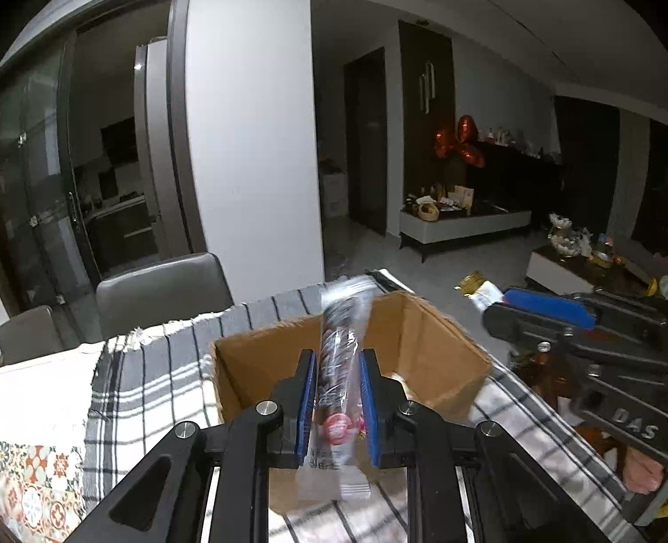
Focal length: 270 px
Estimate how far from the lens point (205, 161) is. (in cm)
105.3 centimeters

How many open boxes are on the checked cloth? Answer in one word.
One

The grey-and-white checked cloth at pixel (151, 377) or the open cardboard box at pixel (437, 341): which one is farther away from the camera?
the grey-and-white checked cloth

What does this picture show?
A robotic gripper holds a clear plastic packet over an open cardboard box on a table with a checked cloth, with another gripper at the right and a living area behind.

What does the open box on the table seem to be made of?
It seems to be made of brown cardboard.

